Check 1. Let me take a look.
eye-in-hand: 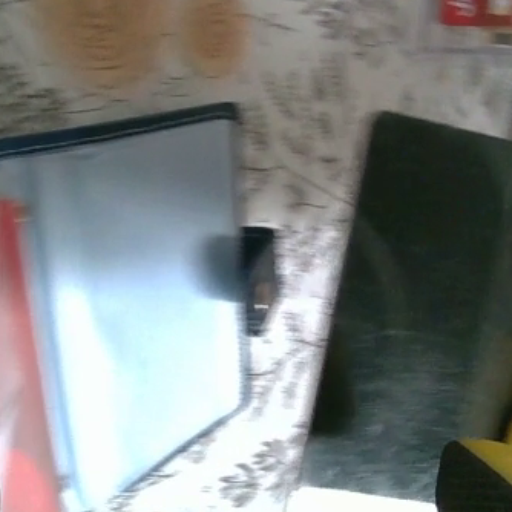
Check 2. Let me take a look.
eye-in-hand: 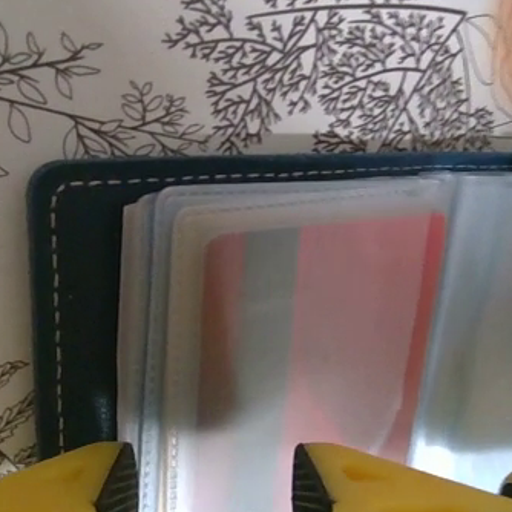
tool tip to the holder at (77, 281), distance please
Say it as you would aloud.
Four centimetres
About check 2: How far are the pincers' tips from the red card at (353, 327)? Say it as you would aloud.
Four centimetres
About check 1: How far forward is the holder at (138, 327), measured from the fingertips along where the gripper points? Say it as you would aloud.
Six centimetres
